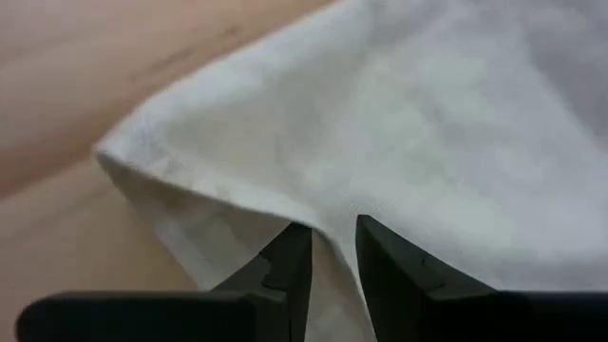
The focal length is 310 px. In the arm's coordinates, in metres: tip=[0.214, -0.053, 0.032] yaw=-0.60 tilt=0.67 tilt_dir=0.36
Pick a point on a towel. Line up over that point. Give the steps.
Towel: at (325, 233)
Where the gripper would land: (295, 228)
Gap right in the image ≈ 0.015 m
Gap up in the image ≈ -0.003 m
Image right, in the arm's axes = (cos(yaw), sin(yaw)) = (cos(-0.60), sin(-0.60)) = (0.825, -0.565)
Image up, in the arm's axes = (-sin(yaw), cos(yaw)) = (0.565, 0.825)
Move = gap right × image right + gap up × image up = 0.015 × (0.825, -0.565) + (-0.003) × (0.565, 0.825) = (0.011, -0.011) m
Target = tip + move = (0.214, -0.053) + (0.011, -0.011) = (0.225, -0.064) m
Distance to move = √(0.011² + (-0.011)²) = 0.016 m
Lined up before moving (within 0.02 m)? 0.016 < 0.02, so yes
